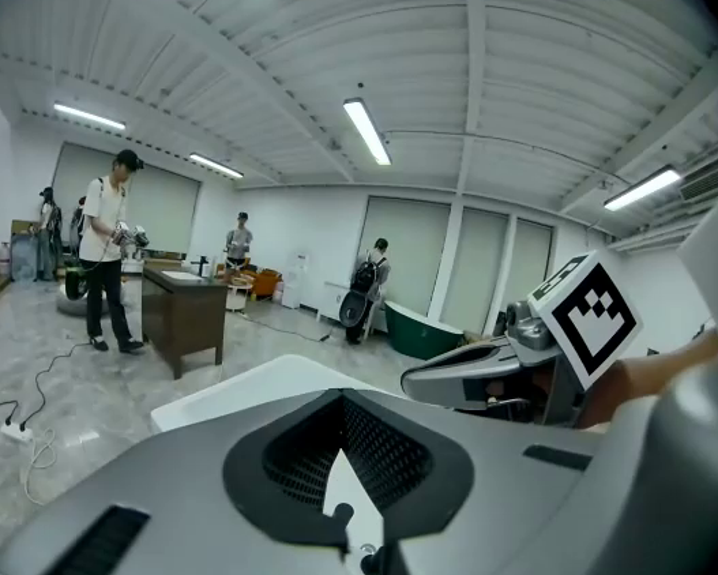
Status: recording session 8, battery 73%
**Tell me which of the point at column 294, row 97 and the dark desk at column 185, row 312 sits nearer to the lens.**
Going with the dark desk at column 185, row 312.

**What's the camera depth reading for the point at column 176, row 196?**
The camera is 11.5 feet from the point at column 176, row 196.

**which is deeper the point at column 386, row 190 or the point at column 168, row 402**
It would be the point at column 386, row 190.

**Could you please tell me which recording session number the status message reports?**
Session 8

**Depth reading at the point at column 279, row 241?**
About 14.6 feet from the camera.

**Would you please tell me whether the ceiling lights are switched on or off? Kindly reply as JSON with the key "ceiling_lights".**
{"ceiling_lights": "on"}

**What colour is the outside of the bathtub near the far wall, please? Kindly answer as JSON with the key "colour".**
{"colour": "green"}

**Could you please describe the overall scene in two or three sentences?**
This is a wide-angle view of a large indoor room with a shiny floor, covered windows and several people standing at different spots. A person on the left is holding hand-held devices near a cabinet with a tap, and a bathtub stands by the far wall. In the foreground are parts of a grey device, with a cube bearing a black-and-white square marker to the right.

